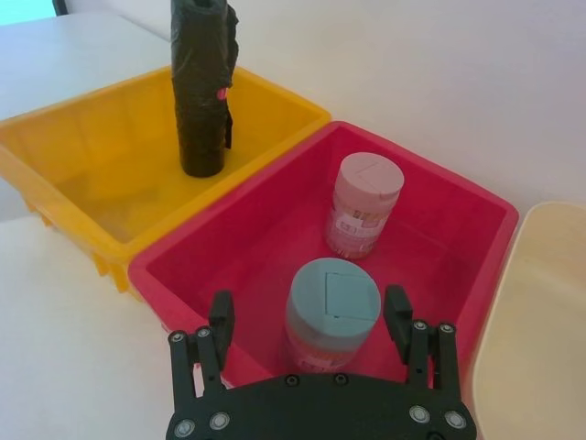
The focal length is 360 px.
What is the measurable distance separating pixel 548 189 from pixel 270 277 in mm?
282

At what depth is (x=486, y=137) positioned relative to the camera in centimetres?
35.5

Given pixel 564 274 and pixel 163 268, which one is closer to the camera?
pixel 163 268

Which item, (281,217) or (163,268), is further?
(281,217)

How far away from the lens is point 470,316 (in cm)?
20.8

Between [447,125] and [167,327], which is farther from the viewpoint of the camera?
[447,125]

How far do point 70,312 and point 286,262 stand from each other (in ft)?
0.53

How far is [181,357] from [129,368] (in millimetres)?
122

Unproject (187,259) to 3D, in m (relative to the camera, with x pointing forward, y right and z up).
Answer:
(0.237, -0.071, -0.026)

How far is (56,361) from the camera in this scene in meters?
0.23

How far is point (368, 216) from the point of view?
270 millimetres

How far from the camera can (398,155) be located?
0.31 metres

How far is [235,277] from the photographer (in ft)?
0.94

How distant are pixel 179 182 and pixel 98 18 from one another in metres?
0.42

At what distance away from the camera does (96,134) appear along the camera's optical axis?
0.33 metres

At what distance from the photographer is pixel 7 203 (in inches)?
11.93

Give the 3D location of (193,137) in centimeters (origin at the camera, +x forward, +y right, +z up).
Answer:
(32.3, -9.1, 7.5)

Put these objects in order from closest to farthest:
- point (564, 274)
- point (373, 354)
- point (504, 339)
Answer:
point (373, 354) < point (504, 339) < point (564, 274)

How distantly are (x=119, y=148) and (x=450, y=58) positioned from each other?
333mm

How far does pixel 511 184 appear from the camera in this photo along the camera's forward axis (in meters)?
0.36

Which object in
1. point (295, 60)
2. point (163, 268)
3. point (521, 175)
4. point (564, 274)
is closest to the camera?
point (163, 268)

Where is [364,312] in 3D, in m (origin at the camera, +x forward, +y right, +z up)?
(0.186, 0.036, -0.048)

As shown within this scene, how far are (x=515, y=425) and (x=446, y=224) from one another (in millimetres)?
156
